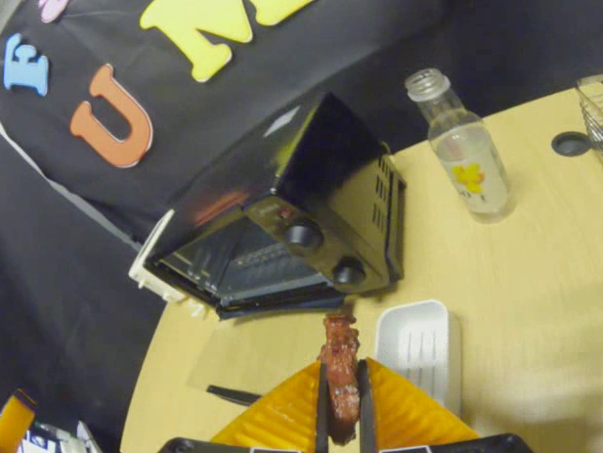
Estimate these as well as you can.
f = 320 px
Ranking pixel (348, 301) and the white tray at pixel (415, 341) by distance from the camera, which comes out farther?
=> pixel (348, 301)
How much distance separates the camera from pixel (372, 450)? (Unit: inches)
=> 2.5 in
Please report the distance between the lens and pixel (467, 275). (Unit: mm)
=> 278 mm
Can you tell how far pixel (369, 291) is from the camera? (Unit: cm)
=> 36.1 cm
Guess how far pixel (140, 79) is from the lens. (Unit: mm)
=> 630 mm
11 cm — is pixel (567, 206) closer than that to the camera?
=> no
